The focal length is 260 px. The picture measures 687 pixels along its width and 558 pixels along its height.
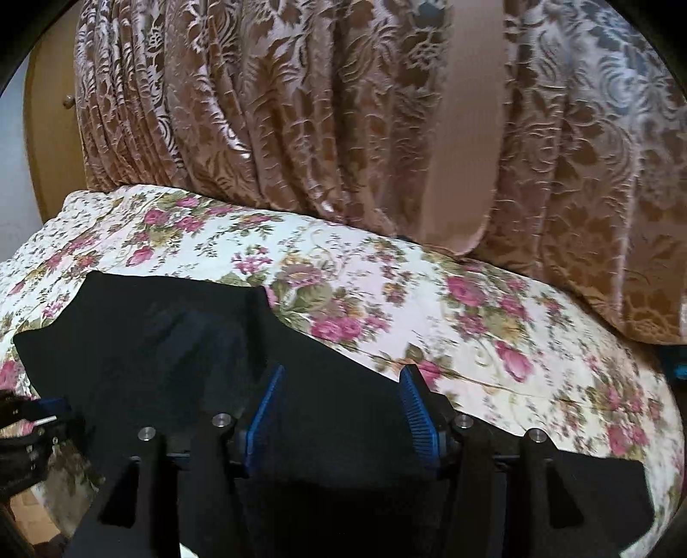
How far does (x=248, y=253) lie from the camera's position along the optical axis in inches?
14.56

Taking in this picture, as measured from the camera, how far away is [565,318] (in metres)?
0.366

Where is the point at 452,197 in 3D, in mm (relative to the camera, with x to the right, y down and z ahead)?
(178, -163, 375)

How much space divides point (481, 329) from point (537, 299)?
0.638 ft

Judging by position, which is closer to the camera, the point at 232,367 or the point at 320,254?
the point at 232,367

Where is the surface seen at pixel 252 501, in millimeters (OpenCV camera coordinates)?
(-61, 138, 133)

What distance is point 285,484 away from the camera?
14.7cm

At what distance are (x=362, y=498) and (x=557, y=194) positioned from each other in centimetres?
54.5

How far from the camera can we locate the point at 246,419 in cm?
7.6

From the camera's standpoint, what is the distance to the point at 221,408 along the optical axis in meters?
0.178

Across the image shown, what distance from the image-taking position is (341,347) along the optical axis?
272mm

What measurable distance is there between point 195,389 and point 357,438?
0.445 feet

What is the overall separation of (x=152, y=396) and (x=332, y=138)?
0.430 meters

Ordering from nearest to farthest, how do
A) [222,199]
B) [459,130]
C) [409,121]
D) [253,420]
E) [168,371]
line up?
[253,420]
[168,371]
[459,130]
[409,121]
[222,199]

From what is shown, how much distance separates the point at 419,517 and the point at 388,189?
46.7cm

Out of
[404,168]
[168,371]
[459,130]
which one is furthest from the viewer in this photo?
[404,168]

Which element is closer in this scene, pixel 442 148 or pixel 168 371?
pixel 168 371

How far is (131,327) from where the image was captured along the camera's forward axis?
0.690 feet

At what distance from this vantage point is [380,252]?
415 millimetres

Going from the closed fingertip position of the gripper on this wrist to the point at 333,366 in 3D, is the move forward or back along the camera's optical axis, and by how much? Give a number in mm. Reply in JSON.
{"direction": "forward", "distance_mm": 84}

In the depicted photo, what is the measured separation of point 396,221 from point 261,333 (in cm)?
35.6

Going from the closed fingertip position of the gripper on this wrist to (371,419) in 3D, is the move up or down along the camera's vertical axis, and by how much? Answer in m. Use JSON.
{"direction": "down", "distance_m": 0.056}

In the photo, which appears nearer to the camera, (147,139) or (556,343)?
(556,343)

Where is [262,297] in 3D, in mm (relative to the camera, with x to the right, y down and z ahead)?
(-78, -2, 253)

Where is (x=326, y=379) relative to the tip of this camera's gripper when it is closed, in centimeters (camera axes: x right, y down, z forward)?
(-1.3, 2.8, 7.6)

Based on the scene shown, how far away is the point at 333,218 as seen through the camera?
0.501m

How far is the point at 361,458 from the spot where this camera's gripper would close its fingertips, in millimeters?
91
